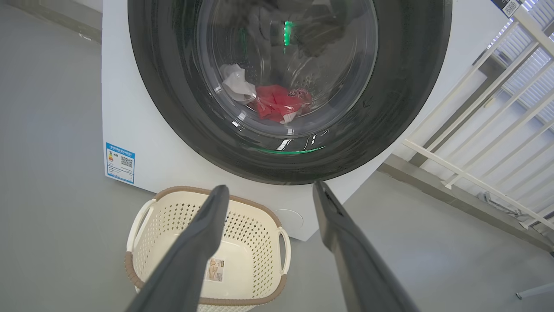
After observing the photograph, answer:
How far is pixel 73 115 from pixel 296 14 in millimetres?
688

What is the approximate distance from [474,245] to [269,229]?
1256 mm

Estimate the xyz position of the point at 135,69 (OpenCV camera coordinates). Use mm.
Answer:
(-235, -138, 348)

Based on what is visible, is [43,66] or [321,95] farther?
[43,66]

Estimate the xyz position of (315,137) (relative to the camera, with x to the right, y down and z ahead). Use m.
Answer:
(0.074, -0.026, 0.396)

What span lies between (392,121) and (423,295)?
2.221 ft

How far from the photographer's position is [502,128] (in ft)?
3.842

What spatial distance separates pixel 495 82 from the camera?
1.057 m

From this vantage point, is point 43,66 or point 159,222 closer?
point 159,222

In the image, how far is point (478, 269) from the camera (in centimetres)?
91.6

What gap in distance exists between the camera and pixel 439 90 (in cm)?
35.1

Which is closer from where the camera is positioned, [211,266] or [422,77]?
[422,77]

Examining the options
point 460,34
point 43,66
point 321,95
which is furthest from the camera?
point 43,66

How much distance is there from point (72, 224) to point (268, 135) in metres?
0.431

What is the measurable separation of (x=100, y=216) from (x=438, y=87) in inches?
27.72

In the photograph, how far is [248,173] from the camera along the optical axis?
0.415 m

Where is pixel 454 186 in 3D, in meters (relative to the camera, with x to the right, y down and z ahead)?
(1.255, 0.246, 1.444)

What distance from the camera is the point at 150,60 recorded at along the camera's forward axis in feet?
1.043

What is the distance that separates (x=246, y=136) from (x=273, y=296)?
28.1 centimetres

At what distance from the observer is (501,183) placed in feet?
4.436

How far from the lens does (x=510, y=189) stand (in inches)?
53.97

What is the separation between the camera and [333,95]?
1.351 ft

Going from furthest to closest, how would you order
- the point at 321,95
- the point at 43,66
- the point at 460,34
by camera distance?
the point at 43,66, the point at 321,95, the point at 460,34
